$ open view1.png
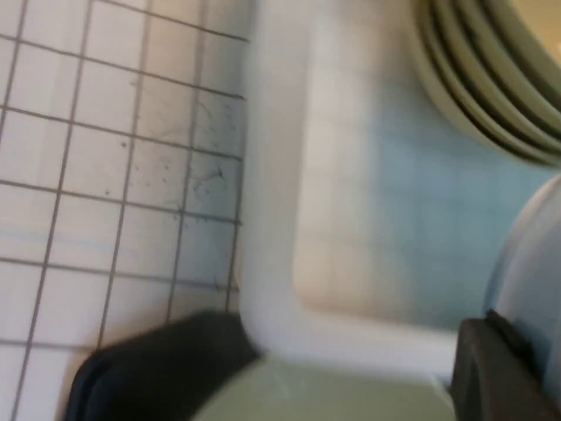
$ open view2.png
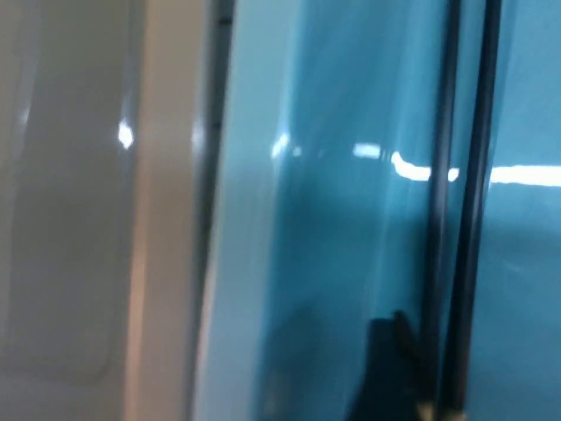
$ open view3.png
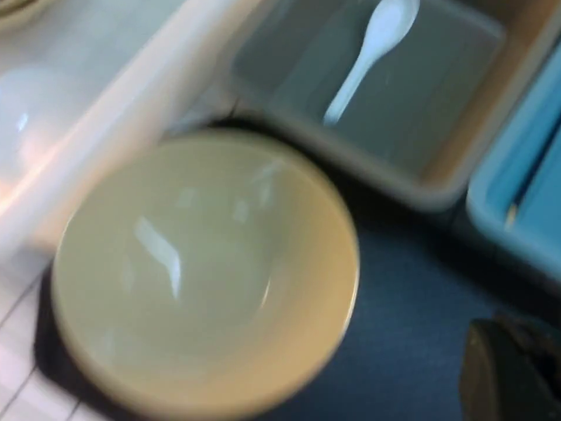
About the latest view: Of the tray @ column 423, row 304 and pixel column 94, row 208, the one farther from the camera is the tray @ column 423, row 304.
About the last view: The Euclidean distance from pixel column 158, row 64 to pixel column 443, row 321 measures 312 millimeters.
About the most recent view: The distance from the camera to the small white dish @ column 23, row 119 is 484 millimeters.
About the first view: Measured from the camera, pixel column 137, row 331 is 329 millimeters away.
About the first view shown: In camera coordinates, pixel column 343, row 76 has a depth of 419 millimeters.
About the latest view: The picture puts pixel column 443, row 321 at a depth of 448 millimeters.
